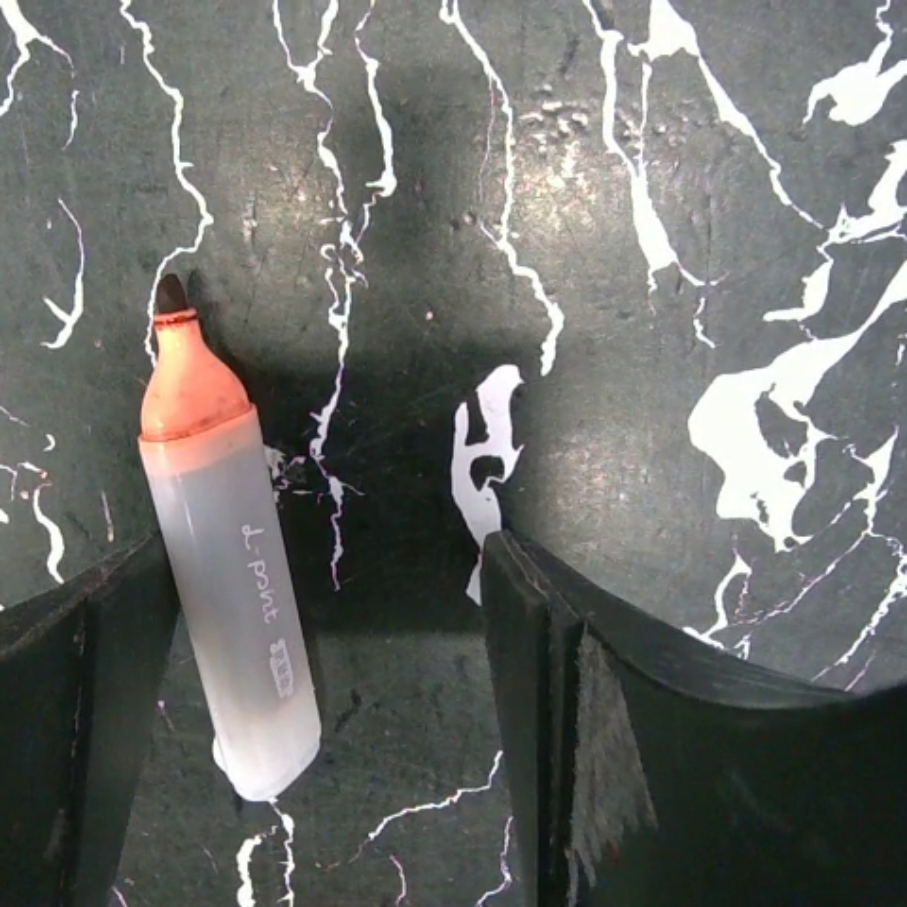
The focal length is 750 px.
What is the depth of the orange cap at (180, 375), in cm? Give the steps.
True size ≈ 2.1 cm
Opposite edges: (160, 314), (199, 431)
Size in pixels = √((199 − 160)² + (431 − 314)²) = 123 px
Depth = focal length × true size / size in pixels = 750 × 2.1 / 123 = 12.8 cm
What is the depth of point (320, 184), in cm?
13.1
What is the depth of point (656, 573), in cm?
15.3
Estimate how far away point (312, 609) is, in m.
0.159
